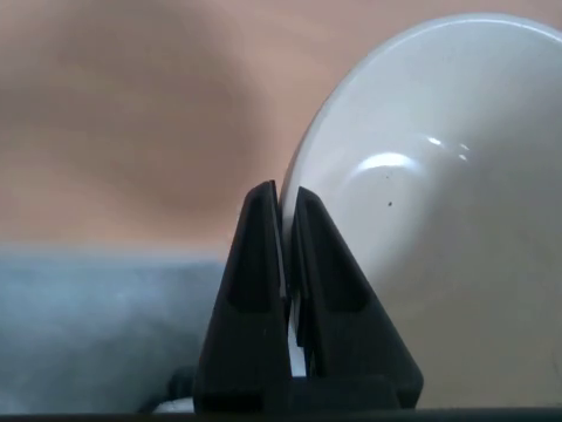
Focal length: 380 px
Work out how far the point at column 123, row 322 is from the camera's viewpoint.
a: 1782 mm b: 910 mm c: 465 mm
b

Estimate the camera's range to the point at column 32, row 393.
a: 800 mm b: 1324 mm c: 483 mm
a

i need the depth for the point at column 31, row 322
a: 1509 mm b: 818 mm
b

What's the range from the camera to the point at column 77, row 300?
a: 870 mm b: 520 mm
a

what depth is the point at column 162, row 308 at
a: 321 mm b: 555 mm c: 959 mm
c

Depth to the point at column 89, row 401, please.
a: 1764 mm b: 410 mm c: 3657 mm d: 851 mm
d

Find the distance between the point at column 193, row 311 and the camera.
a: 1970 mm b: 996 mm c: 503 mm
b

